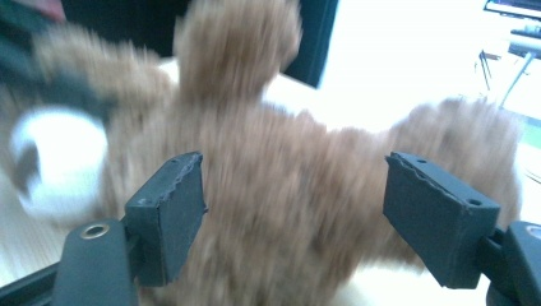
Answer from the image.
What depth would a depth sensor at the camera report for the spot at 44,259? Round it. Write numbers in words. Seven inches
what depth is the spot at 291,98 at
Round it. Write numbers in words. Nineteen inches
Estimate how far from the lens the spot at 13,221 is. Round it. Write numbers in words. Eight inches
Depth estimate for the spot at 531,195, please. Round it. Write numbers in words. Thirteen inches
